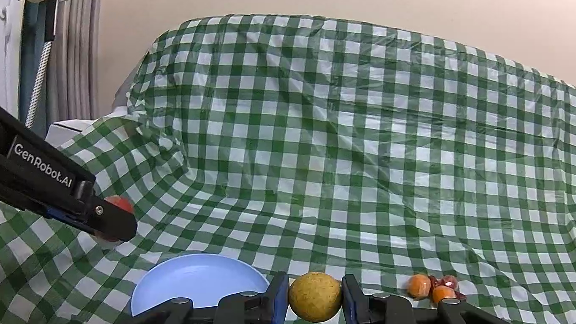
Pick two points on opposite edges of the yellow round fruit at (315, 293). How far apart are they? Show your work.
True span ≈ 2.2 cm
Opposite edges: (315, 272), (315, 322)
Span in pixels = 322 - 272 = 50 px
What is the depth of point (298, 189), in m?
0.702
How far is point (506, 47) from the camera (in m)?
0.719
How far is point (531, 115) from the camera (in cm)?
67.1
